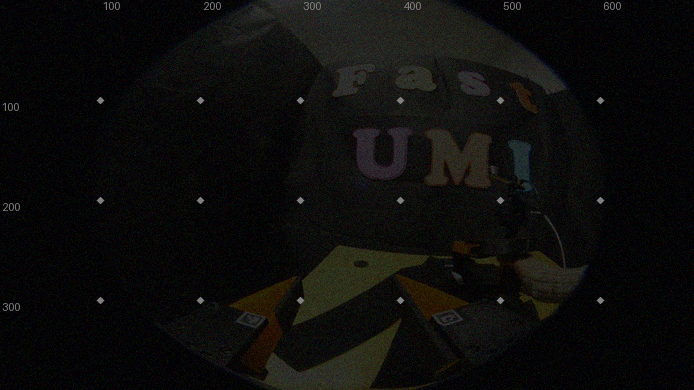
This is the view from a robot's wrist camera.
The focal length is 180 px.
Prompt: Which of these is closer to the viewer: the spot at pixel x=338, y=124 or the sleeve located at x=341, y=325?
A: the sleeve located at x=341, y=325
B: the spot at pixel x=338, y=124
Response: A: the sleeve located at x=341, y=325

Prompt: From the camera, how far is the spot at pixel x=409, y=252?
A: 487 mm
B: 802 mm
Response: B: 802 mm

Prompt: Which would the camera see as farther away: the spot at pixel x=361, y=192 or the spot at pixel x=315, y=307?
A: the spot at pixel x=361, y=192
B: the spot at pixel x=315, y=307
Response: A: the spot at pixel x=361, y=192

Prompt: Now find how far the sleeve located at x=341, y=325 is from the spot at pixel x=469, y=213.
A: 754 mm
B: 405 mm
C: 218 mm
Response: A: 754 mm

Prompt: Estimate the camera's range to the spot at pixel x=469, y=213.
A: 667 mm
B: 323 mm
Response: A: 667 mm

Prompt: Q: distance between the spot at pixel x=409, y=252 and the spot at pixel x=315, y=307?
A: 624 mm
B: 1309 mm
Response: A: 624 mm

